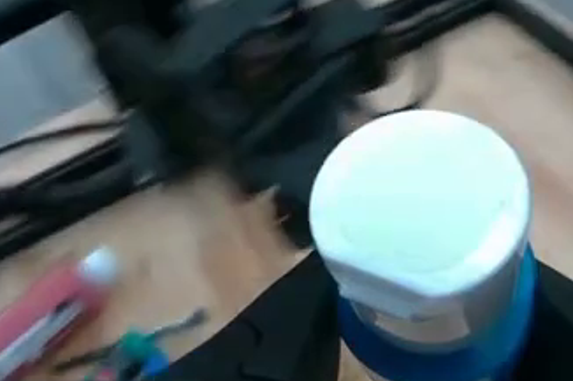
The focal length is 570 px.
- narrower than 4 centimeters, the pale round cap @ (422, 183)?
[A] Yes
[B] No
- A
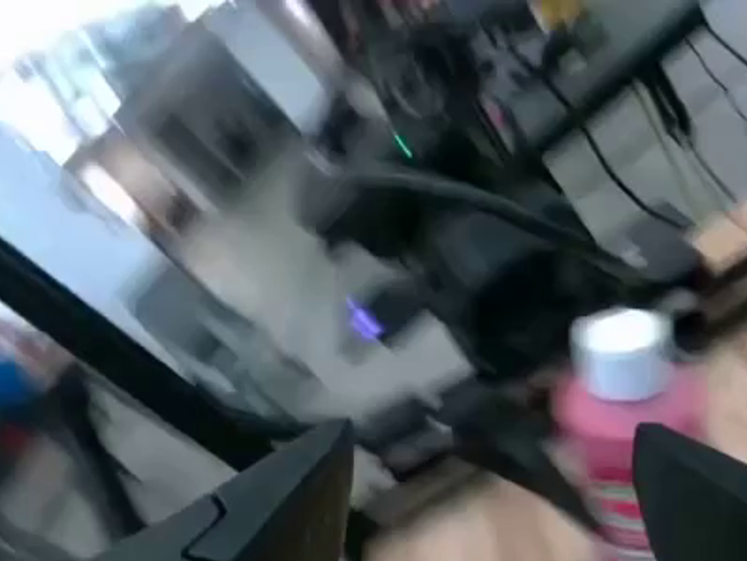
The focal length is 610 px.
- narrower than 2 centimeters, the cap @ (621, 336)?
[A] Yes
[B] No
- B
